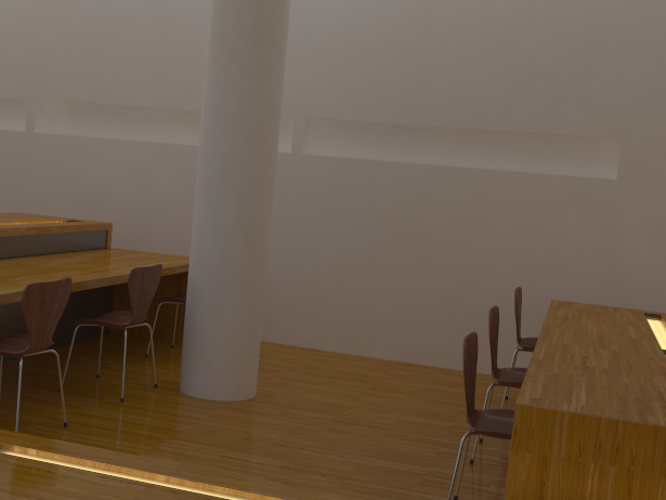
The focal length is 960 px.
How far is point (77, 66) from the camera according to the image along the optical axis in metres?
7.27

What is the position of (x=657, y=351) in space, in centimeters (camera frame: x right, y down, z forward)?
(141, 44, 429)

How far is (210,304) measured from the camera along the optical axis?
199 inches

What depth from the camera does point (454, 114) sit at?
21.6ft

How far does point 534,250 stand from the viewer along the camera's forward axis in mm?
6494

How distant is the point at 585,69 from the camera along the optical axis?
6362mm

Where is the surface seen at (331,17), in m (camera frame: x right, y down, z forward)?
(-0.01, -1.62, 6.76)

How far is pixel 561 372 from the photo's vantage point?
352 cm

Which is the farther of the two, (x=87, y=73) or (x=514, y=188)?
(x=87, y=73)

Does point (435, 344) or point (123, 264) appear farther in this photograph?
point (435, 344)

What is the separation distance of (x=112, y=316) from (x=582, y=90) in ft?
11.0

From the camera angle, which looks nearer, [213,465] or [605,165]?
[213,465]

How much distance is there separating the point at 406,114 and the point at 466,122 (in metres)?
0.41

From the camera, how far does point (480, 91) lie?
653cm

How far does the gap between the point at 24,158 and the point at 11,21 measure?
1.08m

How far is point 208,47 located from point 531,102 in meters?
2.40

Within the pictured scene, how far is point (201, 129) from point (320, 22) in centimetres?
203

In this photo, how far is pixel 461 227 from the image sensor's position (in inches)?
260

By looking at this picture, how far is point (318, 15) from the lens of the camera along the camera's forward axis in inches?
267

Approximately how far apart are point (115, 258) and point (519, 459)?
3.71 meters

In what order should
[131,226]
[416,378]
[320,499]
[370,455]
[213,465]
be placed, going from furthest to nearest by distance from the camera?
[131,226] → [416,378] → [370,455] → [213,465] → [320,499]

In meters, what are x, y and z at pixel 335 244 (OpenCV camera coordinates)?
(0.01, -0.04, 6.83)

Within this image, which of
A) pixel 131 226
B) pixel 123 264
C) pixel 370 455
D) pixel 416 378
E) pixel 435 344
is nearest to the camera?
pixel 370 455
